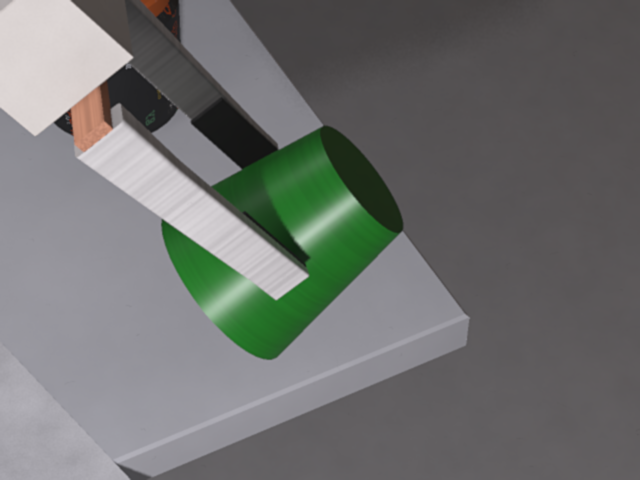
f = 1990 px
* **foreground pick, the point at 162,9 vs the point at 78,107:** The point at 78,107.
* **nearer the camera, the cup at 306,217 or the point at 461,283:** The cup at 306,217.
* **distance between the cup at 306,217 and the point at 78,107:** 4.7 in.
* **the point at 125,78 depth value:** 46.3 in.
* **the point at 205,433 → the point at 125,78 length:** 8.9 in.
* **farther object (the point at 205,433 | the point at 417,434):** The point at 417,434.
